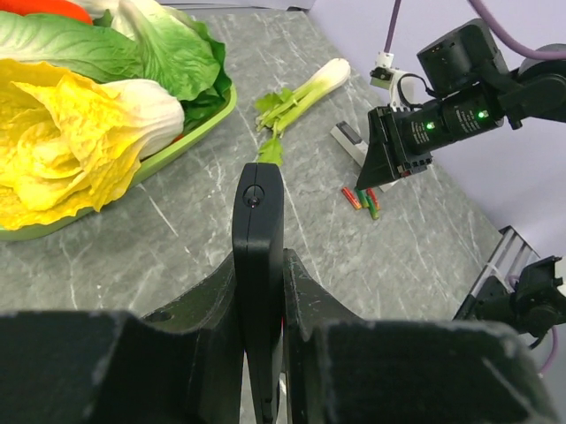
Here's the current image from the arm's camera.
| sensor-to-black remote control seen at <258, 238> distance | 86 mm |
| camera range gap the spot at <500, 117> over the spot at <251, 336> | 269 mm |
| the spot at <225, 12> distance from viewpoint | 696 mm |
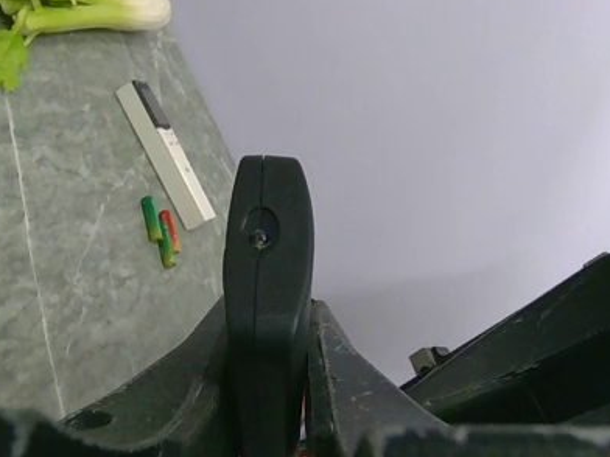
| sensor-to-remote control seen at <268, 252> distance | 94 mm |
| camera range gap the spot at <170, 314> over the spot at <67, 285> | 96 mm |
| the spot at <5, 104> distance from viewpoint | 426 mm |
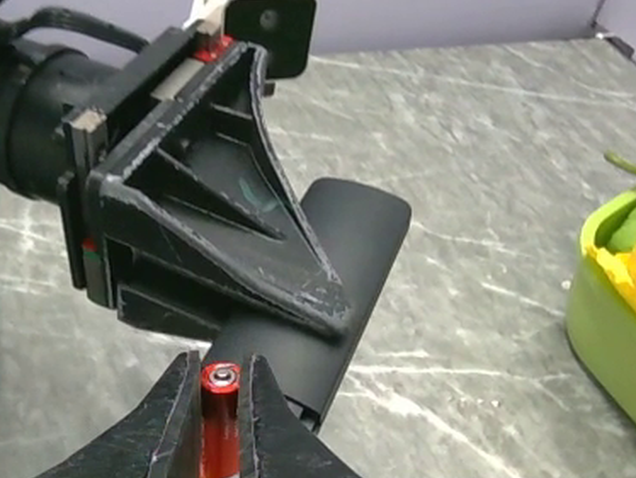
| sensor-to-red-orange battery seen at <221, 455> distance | 140 mm |
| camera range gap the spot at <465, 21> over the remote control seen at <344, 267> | 576 mm |
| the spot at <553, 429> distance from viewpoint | 428 mm |
